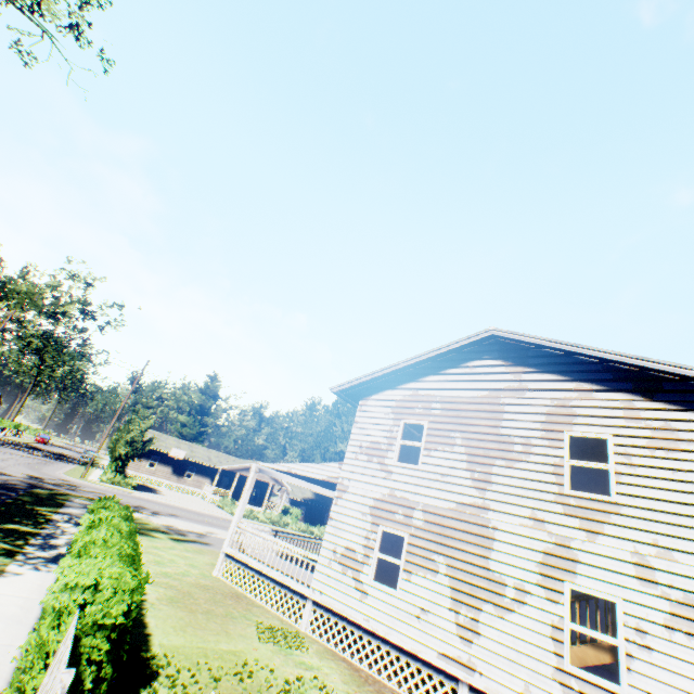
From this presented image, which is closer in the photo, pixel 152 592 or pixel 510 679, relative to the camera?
pixel 510 679

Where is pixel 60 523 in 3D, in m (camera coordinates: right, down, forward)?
(-11.86, 7.28, 14.34)

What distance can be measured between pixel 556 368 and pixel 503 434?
2517 millimetres

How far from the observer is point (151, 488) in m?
41.8

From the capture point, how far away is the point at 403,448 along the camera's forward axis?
15.8 metres

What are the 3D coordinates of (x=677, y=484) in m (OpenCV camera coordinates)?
(7.25, 3.01, 7.62)

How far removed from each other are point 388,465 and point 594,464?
5.85 m

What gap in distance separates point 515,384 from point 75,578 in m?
11.1

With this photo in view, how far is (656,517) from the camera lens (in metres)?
7.55

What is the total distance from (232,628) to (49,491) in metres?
17.9

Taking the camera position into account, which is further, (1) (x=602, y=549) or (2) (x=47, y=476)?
(2) (x=47, y=476)

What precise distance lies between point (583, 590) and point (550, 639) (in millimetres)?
1283

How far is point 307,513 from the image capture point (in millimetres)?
61844

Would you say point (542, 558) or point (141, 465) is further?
point (141, 465)

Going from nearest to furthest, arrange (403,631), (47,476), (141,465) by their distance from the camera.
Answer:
(403,631)
(47,476)
(141,465)

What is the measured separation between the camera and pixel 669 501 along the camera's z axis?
755cm

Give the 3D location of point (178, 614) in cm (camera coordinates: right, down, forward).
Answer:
(-453, 719, 933)

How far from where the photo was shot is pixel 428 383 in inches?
495

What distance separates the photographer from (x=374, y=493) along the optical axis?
38.3 feet

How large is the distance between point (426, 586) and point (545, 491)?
13.4 feet

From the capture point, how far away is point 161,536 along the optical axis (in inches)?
708

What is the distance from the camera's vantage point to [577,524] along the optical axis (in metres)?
8.25

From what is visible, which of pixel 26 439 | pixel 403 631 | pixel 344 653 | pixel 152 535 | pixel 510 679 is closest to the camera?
pixel 510 679
